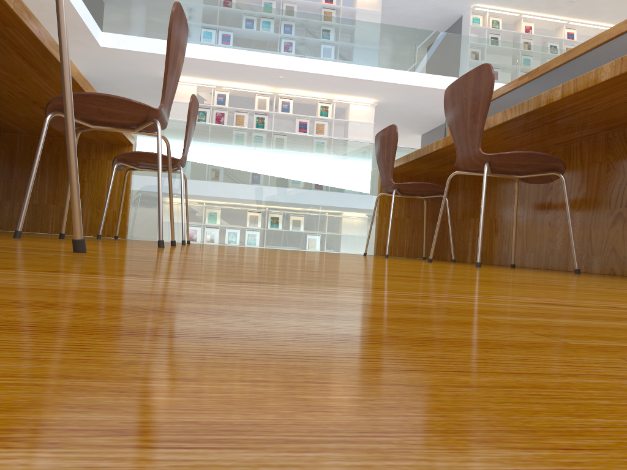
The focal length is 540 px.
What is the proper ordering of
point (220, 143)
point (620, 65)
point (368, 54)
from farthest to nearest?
point (368, 54), point (220, 143), point (620, 65)

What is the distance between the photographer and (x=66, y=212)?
70.2 inches

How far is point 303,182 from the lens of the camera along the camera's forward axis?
359 centimetres

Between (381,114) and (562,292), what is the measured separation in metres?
10.6

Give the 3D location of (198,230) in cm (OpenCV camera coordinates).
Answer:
(-73, -3, 342)

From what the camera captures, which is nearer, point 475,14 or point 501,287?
point 501,287

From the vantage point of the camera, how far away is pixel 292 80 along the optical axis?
8973mm

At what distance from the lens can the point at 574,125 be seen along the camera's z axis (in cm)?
206

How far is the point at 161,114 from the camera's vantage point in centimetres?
160

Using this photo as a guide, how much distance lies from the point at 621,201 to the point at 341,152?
192 centimetres

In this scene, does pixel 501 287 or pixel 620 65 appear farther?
pixel 620 65

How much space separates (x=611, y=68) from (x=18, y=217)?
118 inches

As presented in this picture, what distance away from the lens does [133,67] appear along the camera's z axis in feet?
29.1

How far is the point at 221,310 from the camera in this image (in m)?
0.23

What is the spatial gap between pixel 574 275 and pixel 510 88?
1.83 metres

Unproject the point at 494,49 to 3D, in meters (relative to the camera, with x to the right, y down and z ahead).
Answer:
(3.05, -3.14, 9.16)

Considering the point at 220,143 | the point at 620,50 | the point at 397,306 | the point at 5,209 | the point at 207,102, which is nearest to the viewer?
the point at 397,306

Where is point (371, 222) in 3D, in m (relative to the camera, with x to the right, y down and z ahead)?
(0.33, -0.07, 3.09)

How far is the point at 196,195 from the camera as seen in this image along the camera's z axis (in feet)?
11.2

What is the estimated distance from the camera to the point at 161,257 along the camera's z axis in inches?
30.9

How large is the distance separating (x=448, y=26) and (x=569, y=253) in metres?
10.00

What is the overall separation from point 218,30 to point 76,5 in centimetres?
214

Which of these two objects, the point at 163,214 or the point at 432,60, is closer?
the point at 163,214
